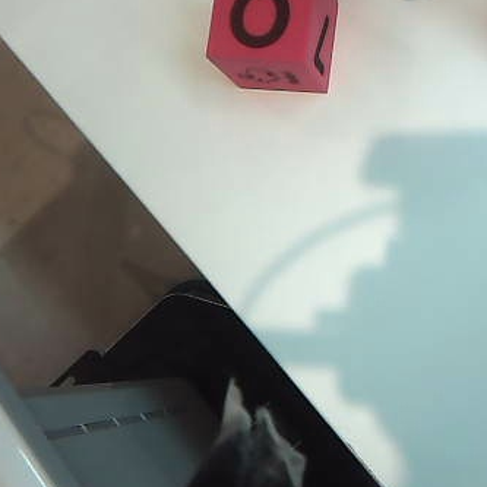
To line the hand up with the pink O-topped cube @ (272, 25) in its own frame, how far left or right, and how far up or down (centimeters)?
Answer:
1.5 left, then 2.2 down
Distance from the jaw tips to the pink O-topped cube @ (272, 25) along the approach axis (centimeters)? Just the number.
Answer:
24.3
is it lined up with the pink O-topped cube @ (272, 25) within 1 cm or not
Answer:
no
